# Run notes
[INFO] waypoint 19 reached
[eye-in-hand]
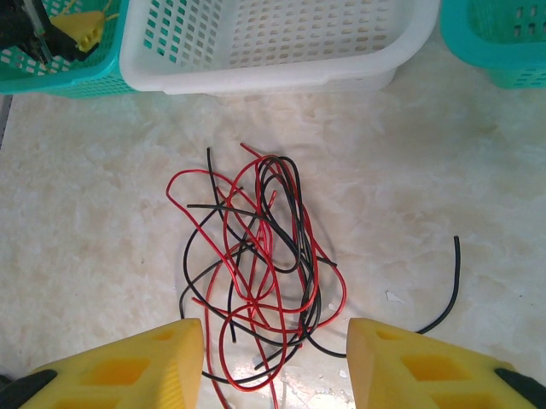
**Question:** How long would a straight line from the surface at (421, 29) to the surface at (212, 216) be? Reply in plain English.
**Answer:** The Euclidean distance from the surface at (421, 29) to the surface at (212, 216) measures 256 mm.

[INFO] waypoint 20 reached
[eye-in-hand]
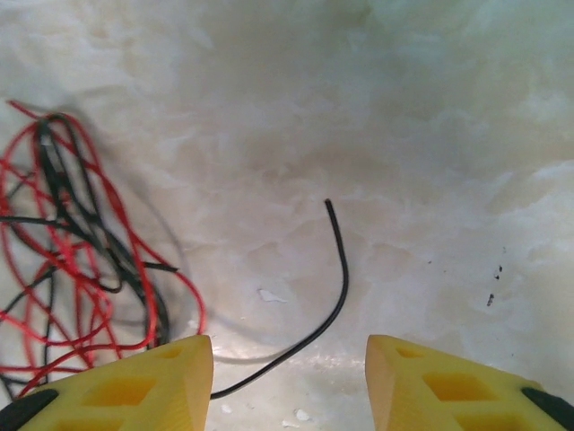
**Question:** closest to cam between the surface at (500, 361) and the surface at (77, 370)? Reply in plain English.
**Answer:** Depth-wise, of the surface at (500, 361) and the surface at (77, 370), the nearer is the surface at (500, 361).

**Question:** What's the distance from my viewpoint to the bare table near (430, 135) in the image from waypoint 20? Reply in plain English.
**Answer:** From the lens, the bare table near (430, 135) in the image from waypoint 20 is about 171 mm away.

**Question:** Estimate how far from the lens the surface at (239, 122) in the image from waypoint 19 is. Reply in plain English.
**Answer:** In camera coordinates, the surface at (239, 122) in the image from waypoint 19 has a depth of 367 mm.

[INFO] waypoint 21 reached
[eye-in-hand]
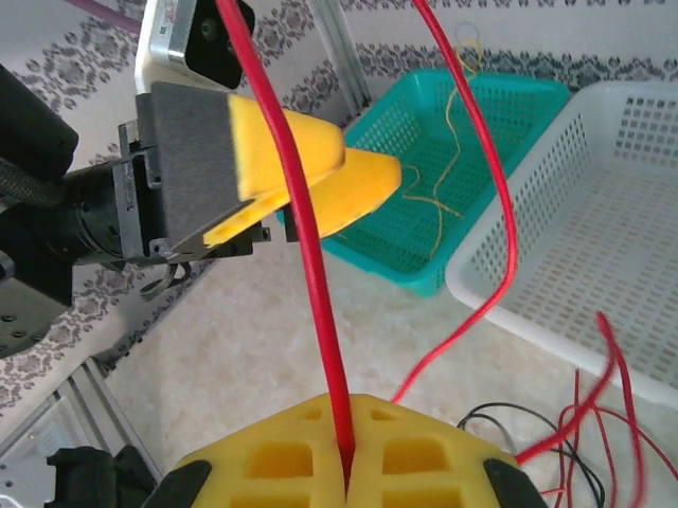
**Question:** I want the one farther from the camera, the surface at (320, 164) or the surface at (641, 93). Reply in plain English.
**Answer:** Comparing the surface at (641, 93) and the surface at (320, 164), the more distant object is the surface at (641, 93).

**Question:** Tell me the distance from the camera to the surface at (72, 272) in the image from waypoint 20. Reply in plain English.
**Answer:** The depth of the surface at (72, 272) in the image from waypoint 20 is 206 mm.

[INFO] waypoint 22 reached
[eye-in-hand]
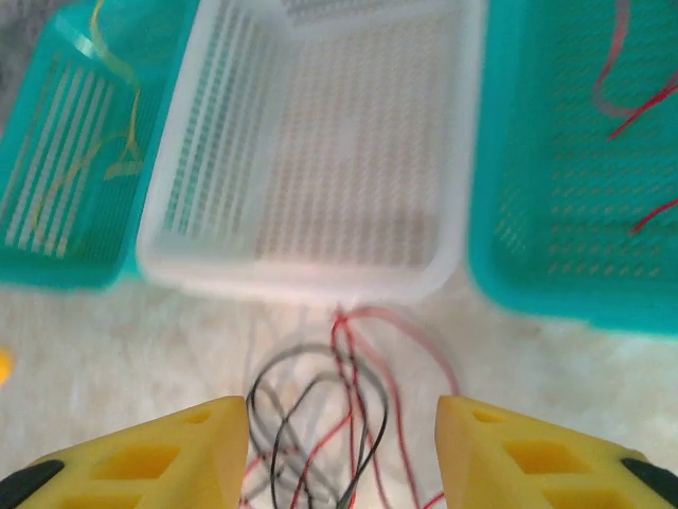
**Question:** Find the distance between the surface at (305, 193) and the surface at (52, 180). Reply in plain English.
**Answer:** The vector from the surface at (305, 193) to the surface at (52, 180) has a length of 345 mm.

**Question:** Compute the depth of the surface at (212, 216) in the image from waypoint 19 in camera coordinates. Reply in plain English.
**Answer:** Measured from the camera, the surface at (212, 216) in the image from waypoint 19 is 364 mm away.

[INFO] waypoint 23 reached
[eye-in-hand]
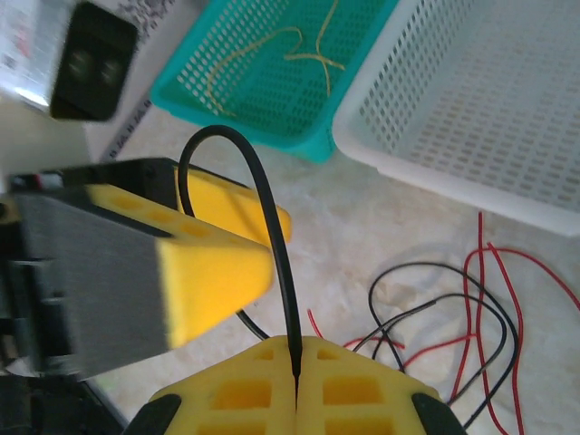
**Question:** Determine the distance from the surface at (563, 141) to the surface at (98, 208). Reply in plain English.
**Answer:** The surface at (563, 141) and the surface at (98, 208) sit about 399 mm from each other.

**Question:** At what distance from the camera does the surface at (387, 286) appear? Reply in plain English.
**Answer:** The camera's distance to the surface at (387, 286) comes out to 359 mm.

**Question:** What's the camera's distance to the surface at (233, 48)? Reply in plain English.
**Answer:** The surface at (233, 48) sits 513 mm from the camera.

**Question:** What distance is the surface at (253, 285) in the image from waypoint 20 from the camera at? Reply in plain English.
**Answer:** The surface at (253, 285) in the image from waypoint 20 is at a depth of 202 mm.

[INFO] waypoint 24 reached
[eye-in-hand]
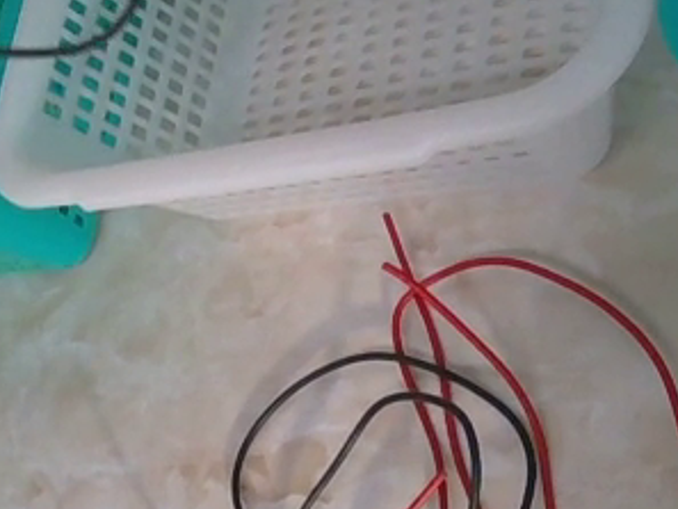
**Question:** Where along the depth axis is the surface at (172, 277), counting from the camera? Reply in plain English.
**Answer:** The camera is separated from the surface at (172, 277) by 443 mm.

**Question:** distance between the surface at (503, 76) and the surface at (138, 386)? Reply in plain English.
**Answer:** The surface at (138, 386) lies at a distance from the surface at (503, 76) of about 218 mm.

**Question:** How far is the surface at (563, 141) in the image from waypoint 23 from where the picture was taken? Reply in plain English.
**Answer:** The camera sees the surface at (563, 141) in the image from waypoint 23 at a depth of 336 mm.

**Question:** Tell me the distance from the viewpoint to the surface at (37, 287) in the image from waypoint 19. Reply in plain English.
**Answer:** The surface at (37, 287) in the image from waypoint 19 sits 476 mm from the camera.

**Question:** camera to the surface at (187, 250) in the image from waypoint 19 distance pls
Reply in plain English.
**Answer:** The surface at (187, 250) in the image from waypoint 19 has a depth from the camera of 364 mm.

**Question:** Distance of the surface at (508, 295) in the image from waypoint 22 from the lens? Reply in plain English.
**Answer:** The z-distance from the camera to the surface at (508, 295) in the image from waypoint 22 is 221 mm.

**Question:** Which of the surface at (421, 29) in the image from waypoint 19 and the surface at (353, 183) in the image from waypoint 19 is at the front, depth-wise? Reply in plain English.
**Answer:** From the camera's viewpoint, the closer of the surface at (421, 29) in the image from waypoint 19 and the surface at (353, 183) in the image from waypoint 19 is the surface at (421, 29) in the image from waypoint 19.

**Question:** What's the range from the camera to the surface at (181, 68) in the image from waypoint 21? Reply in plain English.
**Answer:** The camera depth at the surface at (181, 68) in the image from waypoint 21 is 193 mm.

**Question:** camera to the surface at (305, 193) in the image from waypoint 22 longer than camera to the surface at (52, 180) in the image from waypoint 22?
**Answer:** No

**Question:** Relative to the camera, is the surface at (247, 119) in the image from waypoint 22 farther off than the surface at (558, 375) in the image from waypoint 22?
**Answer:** Yes

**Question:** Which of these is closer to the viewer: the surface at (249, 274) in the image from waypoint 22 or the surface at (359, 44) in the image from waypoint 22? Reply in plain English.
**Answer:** Checking the surface at (249, 274) in the image from waypoint 22 against the surface at (359, 44) in the image from waypoint 22, the one with less depth is the surface at (249, 274) in the image from waypoint 22.

